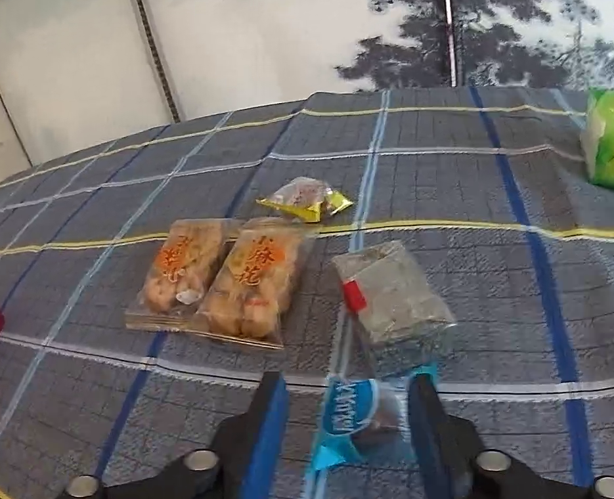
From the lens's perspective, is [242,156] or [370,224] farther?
[242,156]

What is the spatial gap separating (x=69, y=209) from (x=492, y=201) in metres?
0.430

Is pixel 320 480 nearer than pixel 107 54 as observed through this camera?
Yes

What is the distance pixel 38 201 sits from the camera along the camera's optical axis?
0.477 m

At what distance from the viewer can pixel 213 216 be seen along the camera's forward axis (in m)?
0.308

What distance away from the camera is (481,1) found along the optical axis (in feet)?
1.538

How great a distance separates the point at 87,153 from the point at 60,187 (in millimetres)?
114

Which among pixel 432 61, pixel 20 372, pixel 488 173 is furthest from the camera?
pixel 432 61

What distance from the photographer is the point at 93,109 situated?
0.736 meters

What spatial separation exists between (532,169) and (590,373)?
0.591 feet

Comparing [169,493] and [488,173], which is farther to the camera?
[488,173]

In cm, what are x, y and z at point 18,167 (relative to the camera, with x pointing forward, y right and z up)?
(89.0, -79.8, 24.0)

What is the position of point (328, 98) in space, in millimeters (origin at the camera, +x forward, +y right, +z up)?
(470, 23, 184)

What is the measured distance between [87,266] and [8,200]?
0.418 m

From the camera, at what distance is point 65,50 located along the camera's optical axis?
65.1 centimetres

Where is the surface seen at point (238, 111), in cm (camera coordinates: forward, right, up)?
(51.4, -9.3, 18.4)

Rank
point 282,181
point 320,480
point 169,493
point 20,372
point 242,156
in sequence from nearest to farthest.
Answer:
point 169,493
point 320,480
point 20,372
point 282,181
point 242,156

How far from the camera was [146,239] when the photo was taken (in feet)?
1.006

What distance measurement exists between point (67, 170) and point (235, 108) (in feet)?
1.012

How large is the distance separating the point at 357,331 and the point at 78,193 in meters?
0.420

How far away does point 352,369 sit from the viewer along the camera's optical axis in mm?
176

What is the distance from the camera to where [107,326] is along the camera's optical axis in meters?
0.237

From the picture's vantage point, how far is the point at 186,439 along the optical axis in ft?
0.536
